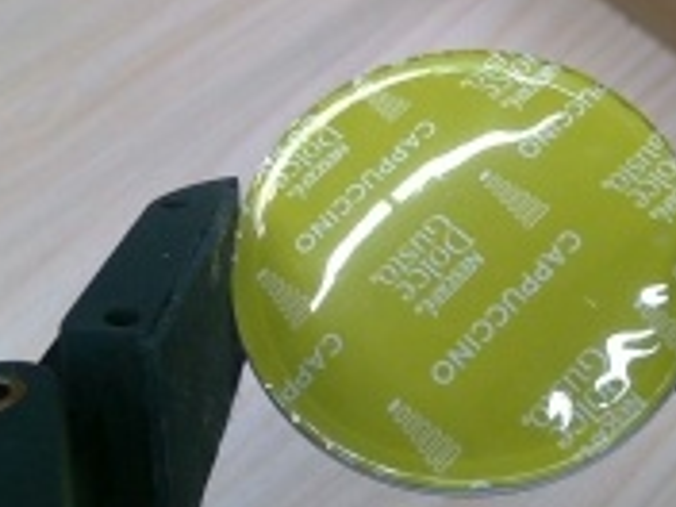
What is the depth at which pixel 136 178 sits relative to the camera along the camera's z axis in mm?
246

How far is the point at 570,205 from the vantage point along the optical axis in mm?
83

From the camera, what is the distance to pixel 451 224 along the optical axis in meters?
0.084

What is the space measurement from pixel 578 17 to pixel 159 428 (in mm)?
226

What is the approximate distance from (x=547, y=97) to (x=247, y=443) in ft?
0.449

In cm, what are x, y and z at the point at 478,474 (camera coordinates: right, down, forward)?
(1.3, 2.0, 7.8)

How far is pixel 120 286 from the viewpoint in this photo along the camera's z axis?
3.01 inches

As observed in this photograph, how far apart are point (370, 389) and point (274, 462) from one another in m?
0.125

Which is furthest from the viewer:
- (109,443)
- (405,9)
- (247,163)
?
(405,9)

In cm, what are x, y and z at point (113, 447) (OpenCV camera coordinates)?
(-1.9, 1.6, 7.1)

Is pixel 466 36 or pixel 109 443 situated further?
pixel 466 36

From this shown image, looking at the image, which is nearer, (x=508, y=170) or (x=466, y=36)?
(x=508, y=170)

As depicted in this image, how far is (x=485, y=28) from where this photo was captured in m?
0.259

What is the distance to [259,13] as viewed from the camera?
27.5cm

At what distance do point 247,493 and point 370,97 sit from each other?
128 mm

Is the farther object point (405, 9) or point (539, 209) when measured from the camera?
point (405, 9)

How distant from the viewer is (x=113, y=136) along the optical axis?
0.256 meters

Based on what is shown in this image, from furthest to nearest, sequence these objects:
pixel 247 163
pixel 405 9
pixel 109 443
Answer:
1. pixel 405 9
2. pixel 247 163
3. pixel 109 443

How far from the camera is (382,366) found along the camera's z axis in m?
0.081

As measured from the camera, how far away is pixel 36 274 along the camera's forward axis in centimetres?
23.5

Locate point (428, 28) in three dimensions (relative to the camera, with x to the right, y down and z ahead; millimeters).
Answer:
(29, -72, 262)

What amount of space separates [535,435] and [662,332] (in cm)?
1.6
